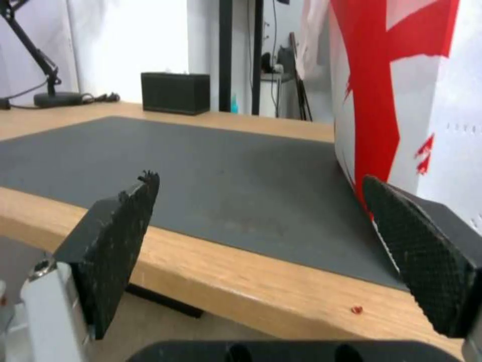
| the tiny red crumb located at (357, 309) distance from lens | 7.8 in |
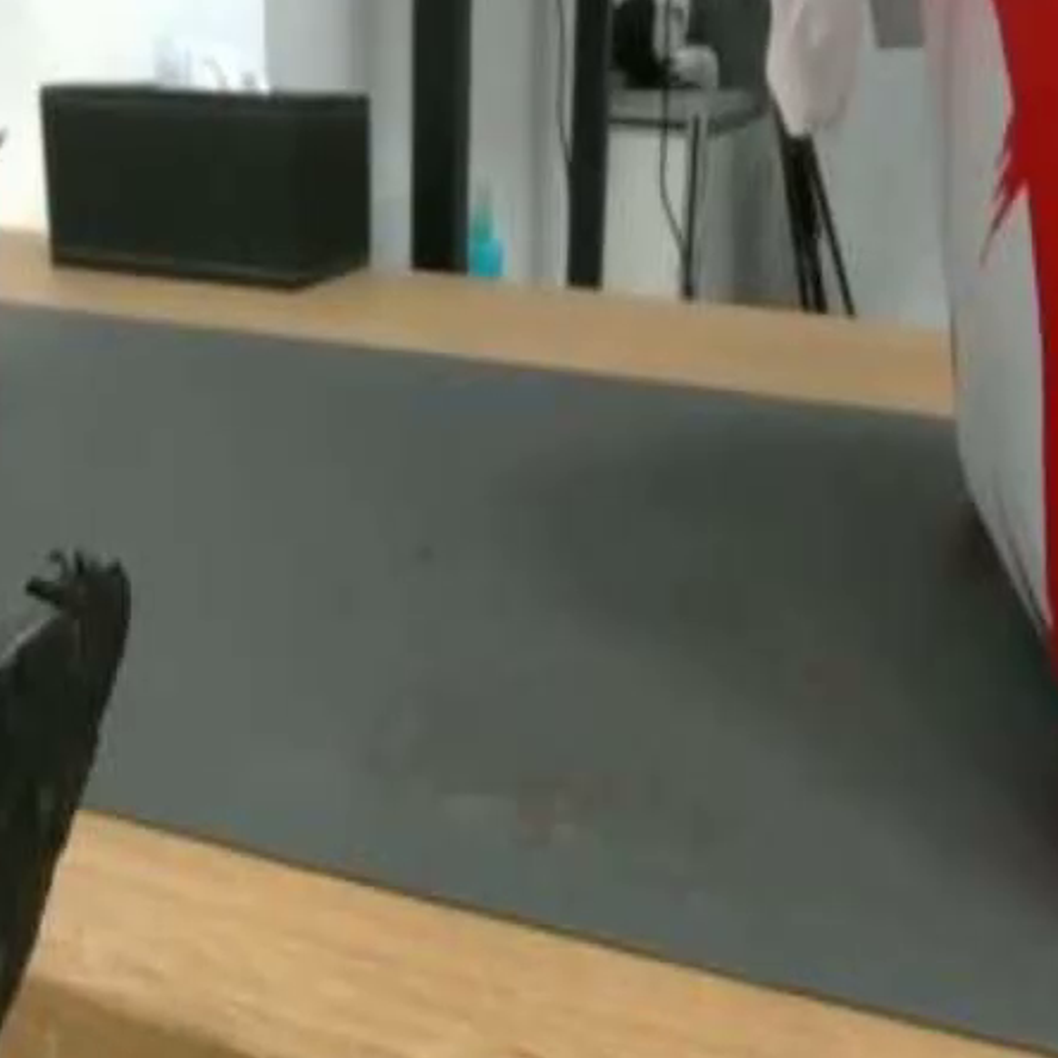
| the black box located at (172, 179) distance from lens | 31.7 in |
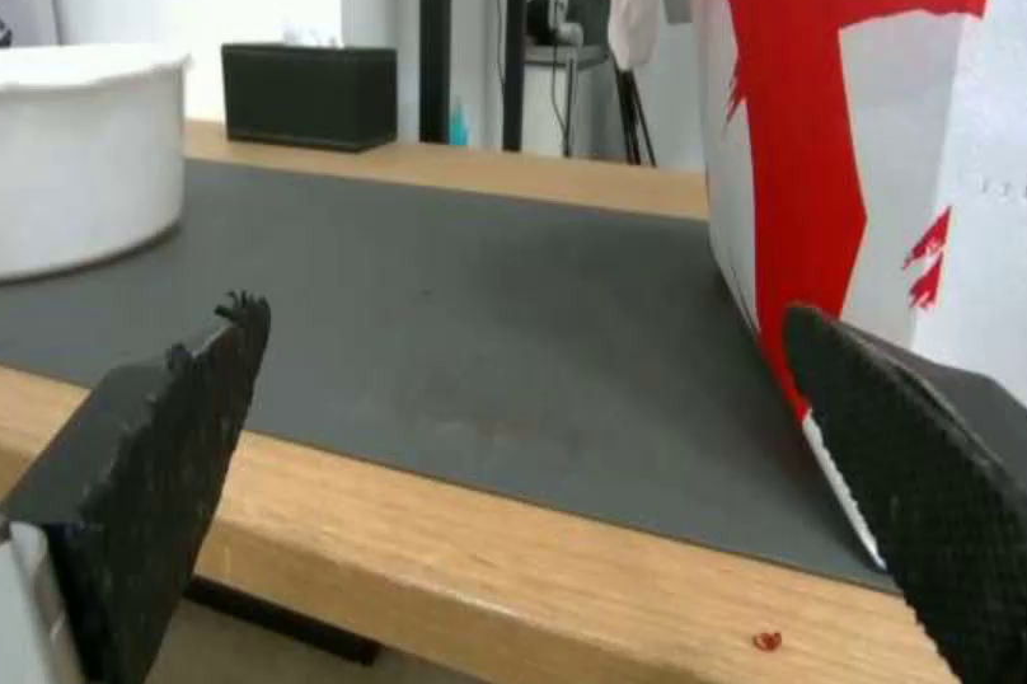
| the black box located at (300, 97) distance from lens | 31.7 in |
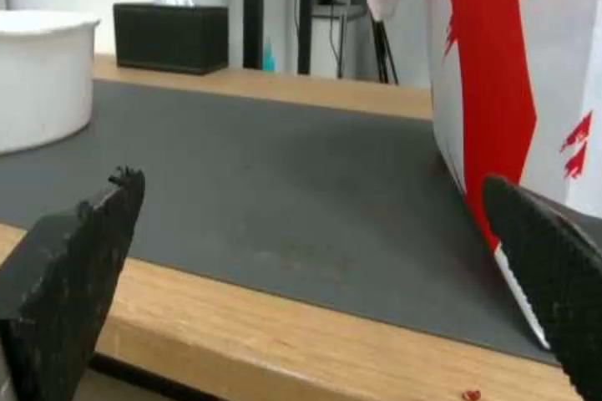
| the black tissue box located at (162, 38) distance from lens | 31.8 in |
